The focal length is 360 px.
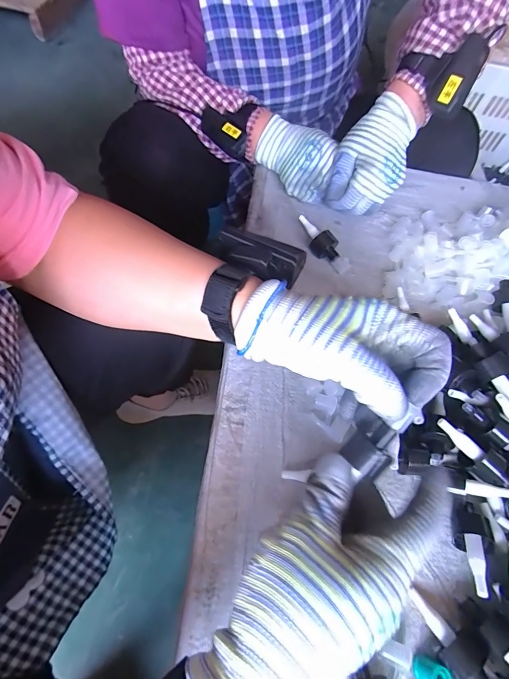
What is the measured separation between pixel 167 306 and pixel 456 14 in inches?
16.18

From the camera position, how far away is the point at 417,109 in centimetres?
41.8

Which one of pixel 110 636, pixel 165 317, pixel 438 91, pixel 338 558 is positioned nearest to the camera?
pixel 338 558

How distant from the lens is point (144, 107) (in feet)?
1.791

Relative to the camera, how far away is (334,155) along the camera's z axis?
438 millimetres

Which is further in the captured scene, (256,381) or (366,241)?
(366,241)

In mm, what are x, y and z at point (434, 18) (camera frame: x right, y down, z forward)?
(184, -329, 373)

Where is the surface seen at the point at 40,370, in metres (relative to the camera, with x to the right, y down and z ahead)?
(-0.203, 0.029, 0.346)

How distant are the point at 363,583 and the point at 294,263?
0.685ft

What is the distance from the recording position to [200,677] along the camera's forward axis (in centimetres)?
16.8

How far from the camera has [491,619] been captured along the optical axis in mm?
272

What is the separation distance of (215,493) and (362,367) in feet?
0.596

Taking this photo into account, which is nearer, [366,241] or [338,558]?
[338,558]

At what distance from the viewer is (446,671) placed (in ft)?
0.833

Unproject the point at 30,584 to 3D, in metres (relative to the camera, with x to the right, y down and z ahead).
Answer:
(-0.192, 0.210, 0.312)

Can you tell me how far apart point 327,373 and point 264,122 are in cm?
40.2

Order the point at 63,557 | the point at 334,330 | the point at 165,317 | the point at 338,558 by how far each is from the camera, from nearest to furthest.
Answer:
the point at 338,558, the point at 334,330, the point at 165,317, the point at 63,557

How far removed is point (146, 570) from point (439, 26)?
33.25 inches

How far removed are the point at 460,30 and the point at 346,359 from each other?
384 mm

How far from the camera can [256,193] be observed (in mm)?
502

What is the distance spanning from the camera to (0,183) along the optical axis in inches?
9.63

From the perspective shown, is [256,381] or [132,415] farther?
[132,415]

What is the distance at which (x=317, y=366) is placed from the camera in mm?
231
